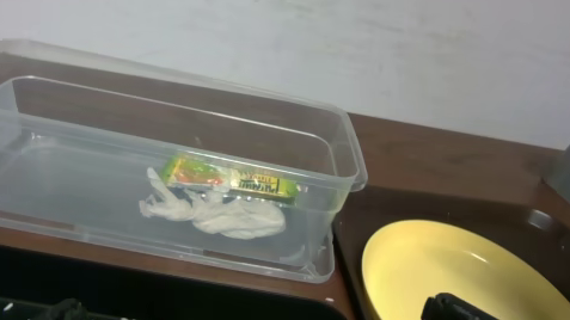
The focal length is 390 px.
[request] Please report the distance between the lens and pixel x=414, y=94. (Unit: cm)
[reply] About 63.5cm
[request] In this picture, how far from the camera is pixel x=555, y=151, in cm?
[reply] About 70.9cm
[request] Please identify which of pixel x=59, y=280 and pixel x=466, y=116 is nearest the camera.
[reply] Pixel x=59, y=280
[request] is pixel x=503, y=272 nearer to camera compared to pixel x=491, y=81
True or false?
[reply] True
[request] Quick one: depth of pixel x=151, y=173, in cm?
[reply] About 26.3cm
